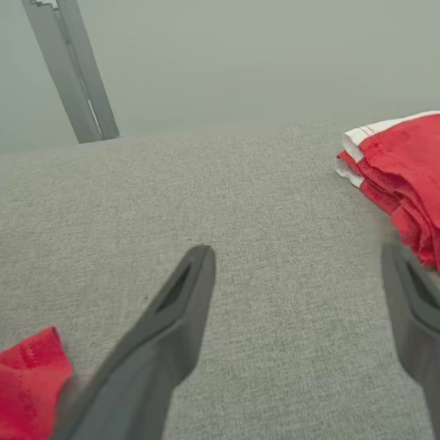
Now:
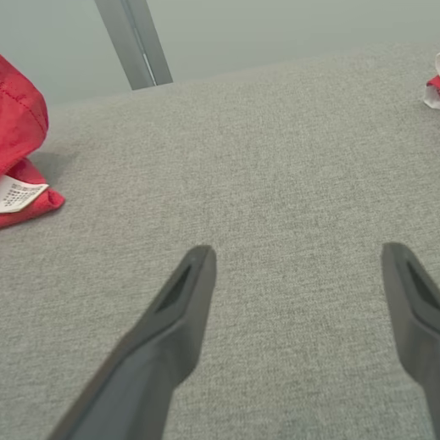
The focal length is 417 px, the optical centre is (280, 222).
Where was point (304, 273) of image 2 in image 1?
[218, 327]
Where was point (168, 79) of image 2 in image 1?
[112, 129]
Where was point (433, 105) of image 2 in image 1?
[343, 174]
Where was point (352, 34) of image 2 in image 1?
[289, 94]
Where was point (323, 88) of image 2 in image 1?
[251, 153]
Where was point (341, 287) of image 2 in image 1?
[248, 340]
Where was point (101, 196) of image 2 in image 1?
[35, 253]
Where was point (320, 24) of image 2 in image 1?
[260, 84]
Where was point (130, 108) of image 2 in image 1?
[70, 165]
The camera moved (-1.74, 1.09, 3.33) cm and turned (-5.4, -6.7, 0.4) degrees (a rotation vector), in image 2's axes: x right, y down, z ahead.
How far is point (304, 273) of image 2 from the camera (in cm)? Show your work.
In image 1: (218, 327)
Lens distortion: small
With the camera's turn undone = (218, 327) rotated by (5.4, 6.7, -0.4) degrees = (269, 285)
Disparity in x = 269 - 304 = -35 px
Pixels from centre = 269 - 280 = -11 px
Depth = (focal length * move right - pixels from centre * move ahead) / disparity = (417 * (-1.74) - (-11) * 3.33) / (-35) = (-725.58 - (-36.63)) / (-35) = -688.95 / (-35) = 19.7 cm
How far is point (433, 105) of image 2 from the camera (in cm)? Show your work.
In image 1: (343, 174)
Lens distortion: small
With the camera's turn undone = (343, 174) rotated by (5.4, 6.7, -0.4) degrees = (395, 131)
Disparity in x = 395 - 433 = -38 px
Pixels from centre = 395 - 280 = 115 px
Depth = (focal length * move right - pixels from centre * move ahead) / disparity = (417 * (-1.74) - 115 * 3.33) / (-38) = (-725.58 - 382.95) / (-38) = -1108.53 / (-38) = 29.2 cm
